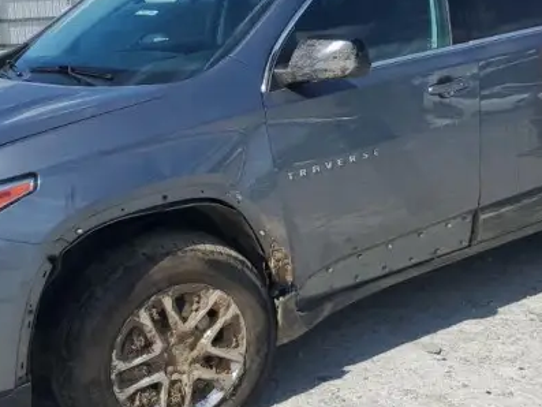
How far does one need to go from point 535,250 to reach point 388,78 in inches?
88.2

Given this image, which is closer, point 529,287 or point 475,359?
point 475,359

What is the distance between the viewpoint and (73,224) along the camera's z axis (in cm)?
315

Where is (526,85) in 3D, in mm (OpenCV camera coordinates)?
(1171, -542, 4471)

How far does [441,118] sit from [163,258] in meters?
1.44

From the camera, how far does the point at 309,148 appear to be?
12.2 ft

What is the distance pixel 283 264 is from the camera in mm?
3720

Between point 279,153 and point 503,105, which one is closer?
point 279,153

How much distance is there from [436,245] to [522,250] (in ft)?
5.57

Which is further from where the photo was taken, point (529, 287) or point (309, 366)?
point (529, 287)

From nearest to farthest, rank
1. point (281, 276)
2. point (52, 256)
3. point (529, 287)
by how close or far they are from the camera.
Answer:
point (52, 256) < point (281, 276) < point (529, 287)

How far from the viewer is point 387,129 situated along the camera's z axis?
3.94 m

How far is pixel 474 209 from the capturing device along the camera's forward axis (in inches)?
172

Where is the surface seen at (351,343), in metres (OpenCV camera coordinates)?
(0.37, 0.64, 4.50)

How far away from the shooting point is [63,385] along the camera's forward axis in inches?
131

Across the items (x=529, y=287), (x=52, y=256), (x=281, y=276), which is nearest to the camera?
(x=52, y=256)

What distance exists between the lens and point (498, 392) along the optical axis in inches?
155

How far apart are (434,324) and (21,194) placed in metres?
2.32

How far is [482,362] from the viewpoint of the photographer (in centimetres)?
423

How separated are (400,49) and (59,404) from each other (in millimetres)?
1970

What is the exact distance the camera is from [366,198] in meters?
3.90

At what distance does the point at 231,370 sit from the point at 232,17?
1.38m

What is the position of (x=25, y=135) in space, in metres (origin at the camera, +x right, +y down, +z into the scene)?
(-0.80, -0.22, 3.17)
